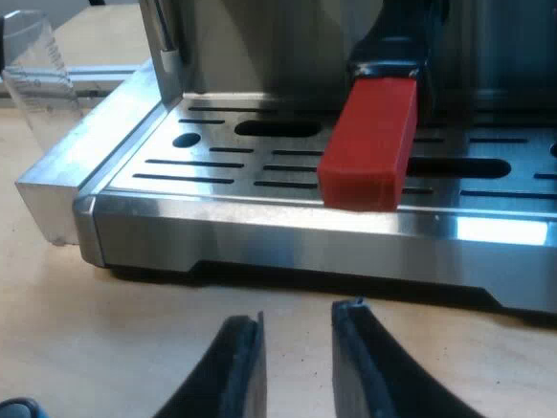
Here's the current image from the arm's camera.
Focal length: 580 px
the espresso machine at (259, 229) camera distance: 30.3 centimeters
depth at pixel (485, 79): 34.8 centimeters
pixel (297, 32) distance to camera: 36.9 centimeters
